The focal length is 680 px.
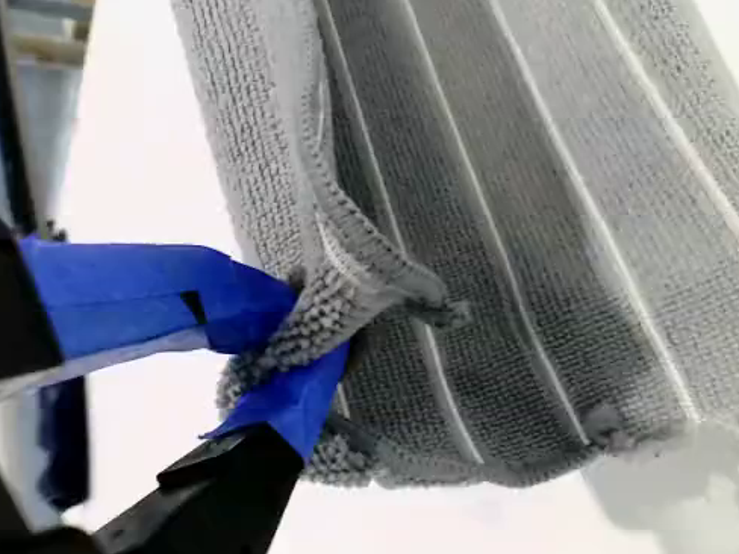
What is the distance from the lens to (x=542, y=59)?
7.15 inches

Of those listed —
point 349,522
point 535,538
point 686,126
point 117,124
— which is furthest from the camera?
point 117,124

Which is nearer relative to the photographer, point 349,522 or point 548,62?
point 548,62

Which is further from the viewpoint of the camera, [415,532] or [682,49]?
[415,532]

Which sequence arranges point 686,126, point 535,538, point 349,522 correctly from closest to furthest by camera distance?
1. point 686,126
2. point 535,538
3. point 349,522

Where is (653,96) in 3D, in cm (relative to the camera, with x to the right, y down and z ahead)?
(6.8, -4.3, 16.2)

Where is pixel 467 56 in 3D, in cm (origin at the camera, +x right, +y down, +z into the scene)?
(2.8, -6.4, 19.6)

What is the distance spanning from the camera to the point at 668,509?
18.0cm

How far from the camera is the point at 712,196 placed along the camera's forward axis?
6.08 inches

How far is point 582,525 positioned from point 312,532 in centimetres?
14.8

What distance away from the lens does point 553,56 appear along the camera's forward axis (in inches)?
7.06

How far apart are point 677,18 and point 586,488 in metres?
0.129

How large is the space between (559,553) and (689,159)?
123mm

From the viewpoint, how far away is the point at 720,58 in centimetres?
15.8

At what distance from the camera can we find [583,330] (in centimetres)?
16.6

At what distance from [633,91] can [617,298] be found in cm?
5.1

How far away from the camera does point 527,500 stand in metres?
0.214

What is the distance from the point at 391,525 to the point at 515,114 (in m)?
0.166

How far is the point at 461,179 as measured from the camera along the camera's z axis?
0.188 meters

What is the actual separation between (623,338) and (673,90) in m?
0.060

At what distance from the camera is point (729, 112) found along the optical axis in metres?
0.156

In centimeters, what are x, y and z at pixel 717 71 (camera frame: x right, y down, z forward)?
(8.2, -4.8, 15.8)

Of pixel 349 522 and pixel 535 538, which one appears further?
pixel 349 522
